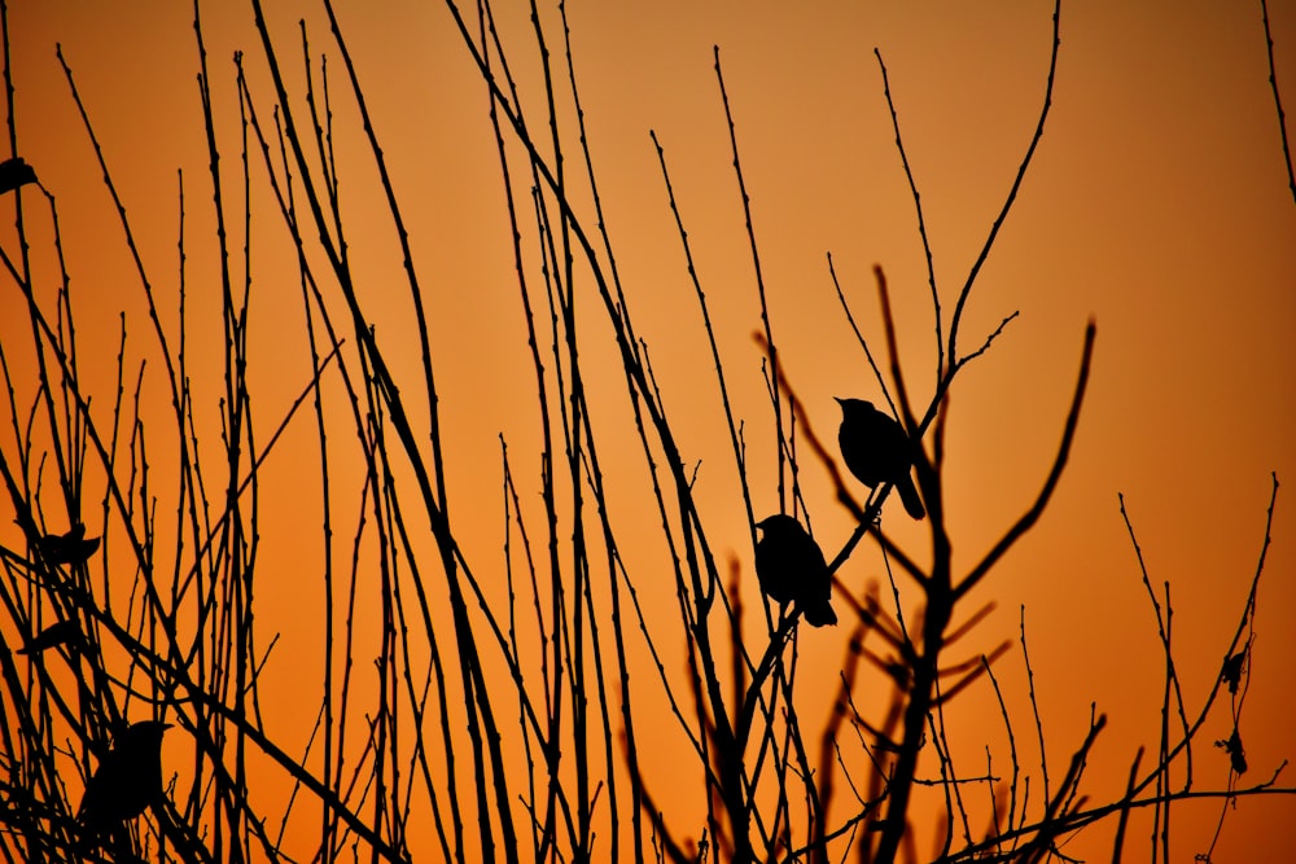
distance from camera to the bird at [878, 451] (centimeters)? 169.3 centimeters
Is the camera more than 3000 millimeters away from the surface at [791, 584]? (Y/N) N
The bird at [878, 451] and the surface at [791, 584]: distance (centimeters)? 35.1 centimeters
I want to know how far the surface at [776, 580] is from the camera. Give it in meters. 1.403 meters
